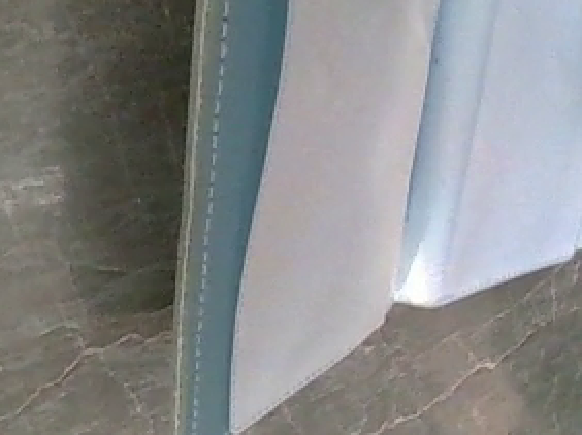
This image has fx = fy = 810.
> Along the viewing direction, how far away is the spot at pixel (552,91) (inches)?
7.7 inches.
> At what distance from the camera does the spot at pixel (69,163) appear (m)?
0.147 meters.
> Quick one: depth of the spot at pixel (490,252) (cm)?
20.9 centimeters.
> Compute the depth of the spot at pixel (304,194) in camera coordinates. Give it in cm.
15.5 centimeters.
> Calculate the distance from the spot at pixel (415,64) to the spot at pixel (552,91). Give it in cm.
4.6 centimeters.
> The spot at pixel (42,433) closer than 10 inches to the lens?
Yes.
